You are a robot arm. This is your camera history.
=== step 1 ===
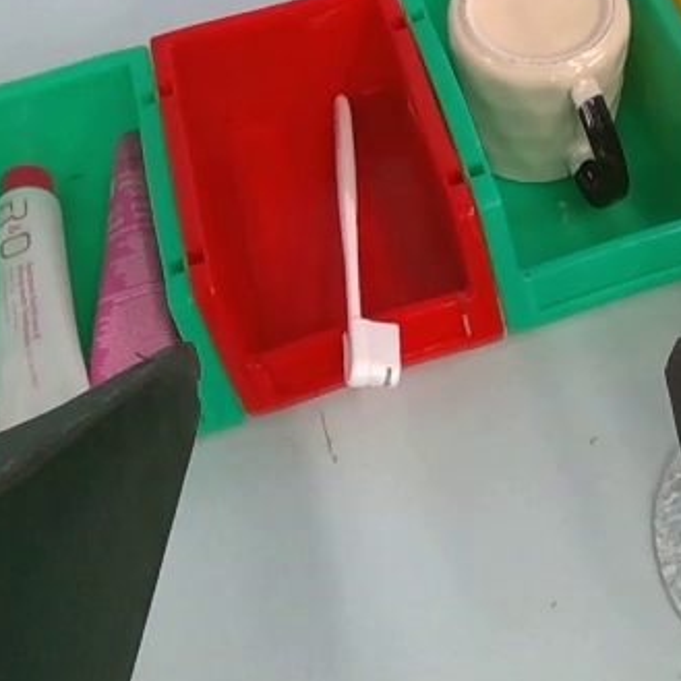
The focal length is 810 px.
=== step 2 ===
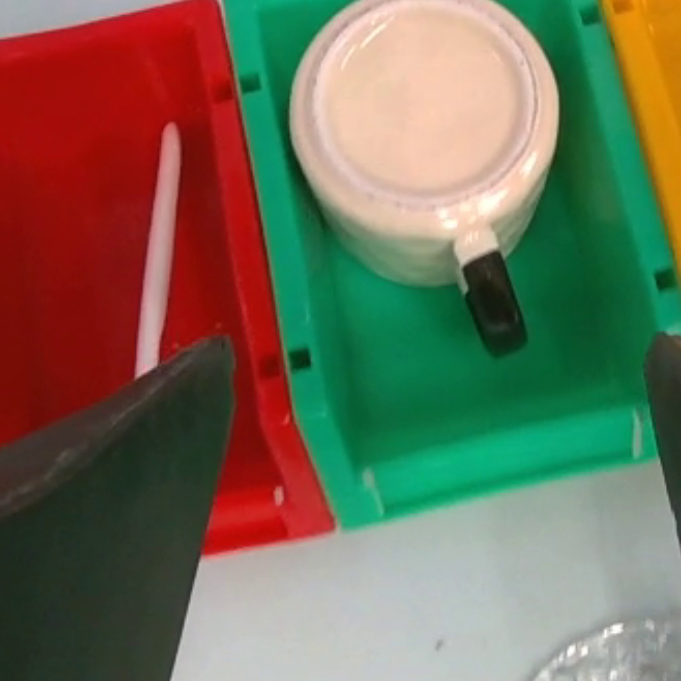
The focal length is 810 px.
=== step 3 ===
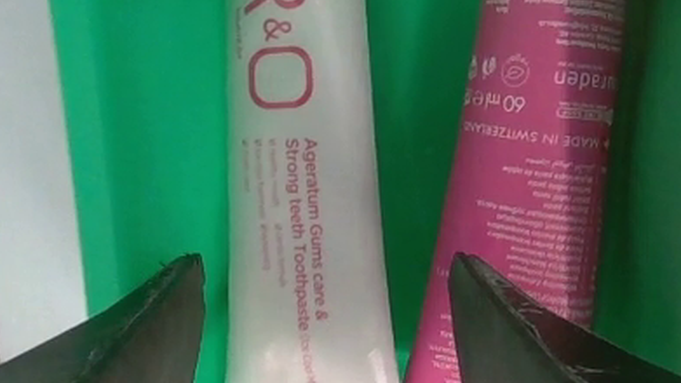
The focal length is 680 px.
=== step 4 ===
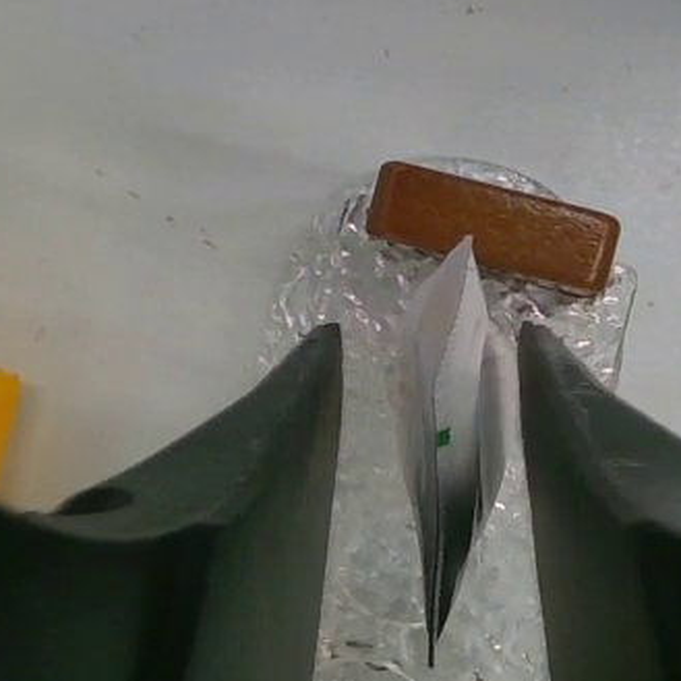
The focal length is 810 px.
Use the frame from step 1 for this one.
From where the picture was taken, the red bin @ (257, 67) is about 41.9 cm away.
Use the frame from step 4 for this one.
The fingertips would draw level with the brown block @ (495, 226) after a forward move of 4.2 cm.
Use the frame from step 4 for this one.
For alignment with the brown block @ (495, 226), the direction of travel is right.
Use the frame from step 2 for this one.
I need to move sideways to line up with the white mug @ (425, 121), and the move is 0.5 cm to the left.
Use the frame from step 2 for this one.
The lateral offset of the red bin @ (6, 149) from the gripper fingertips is 17.4 cm to the left.
